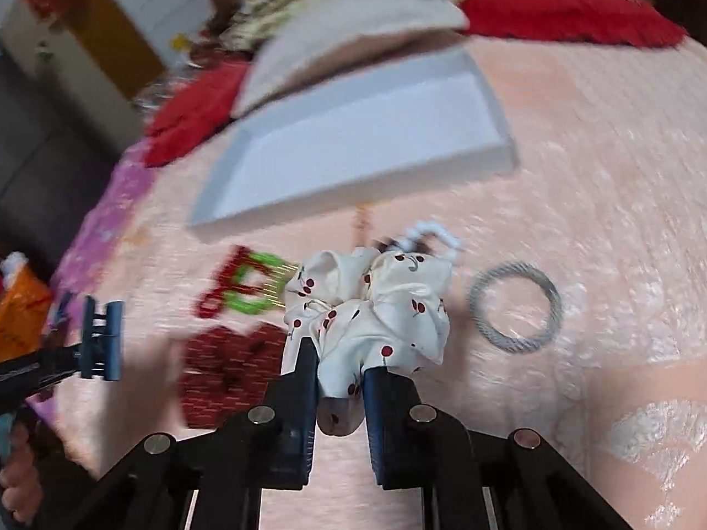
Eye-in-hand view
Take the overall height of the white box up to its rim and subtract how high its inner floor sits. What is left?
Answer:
3 centimeters.
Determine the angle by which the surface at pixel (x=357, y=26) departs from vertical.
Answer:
57 degrees.
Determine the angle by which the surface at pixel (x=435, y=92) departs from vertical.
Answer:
89 degrees.
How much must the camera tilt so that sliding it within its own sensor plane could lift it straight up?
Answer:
47 degrees.
